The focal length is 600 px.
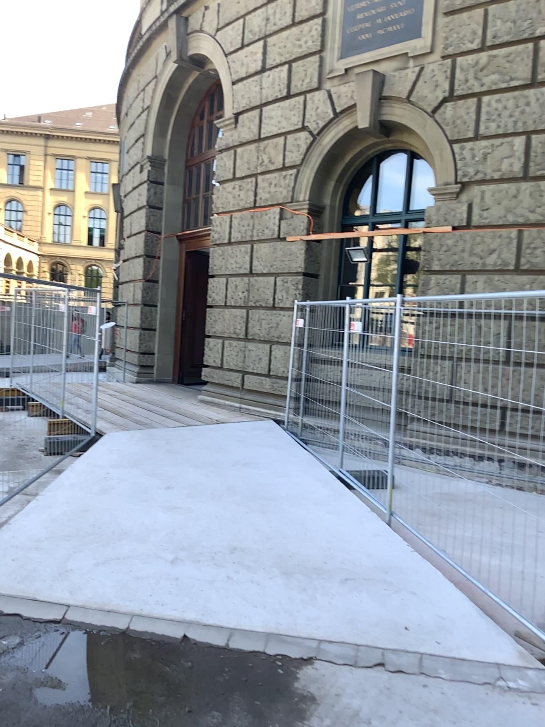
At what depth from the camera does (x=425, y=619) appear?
11.5ft

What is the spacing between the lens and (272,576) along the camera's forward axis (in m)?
3.92

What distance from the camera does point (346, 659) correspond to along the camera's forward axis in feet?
10.2

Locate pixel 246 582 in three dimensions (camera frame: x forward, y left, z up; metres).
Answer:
(3.83, 0.16, -1.44)

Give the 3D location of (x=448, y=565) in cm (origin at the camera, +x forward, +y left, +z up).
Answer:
(432, -127, -150)

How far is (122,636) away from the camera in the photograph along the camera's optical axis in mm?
3215

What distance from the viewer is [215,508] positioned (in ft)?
16.3

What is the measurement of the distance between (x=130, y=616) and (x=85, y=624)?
242mm

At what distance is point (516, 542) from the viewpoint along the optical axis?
465 centimetres

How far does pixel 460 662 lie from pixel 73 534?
2.73m

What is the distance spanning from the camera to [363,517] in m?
4.99

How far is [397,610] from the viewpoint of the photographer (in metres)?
3.57

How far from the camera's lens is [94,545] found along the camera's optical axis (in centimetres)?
422

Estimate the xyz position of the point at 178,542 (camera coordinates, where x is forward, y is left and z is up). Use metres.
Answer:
(4.32, 0.66, -1.34)
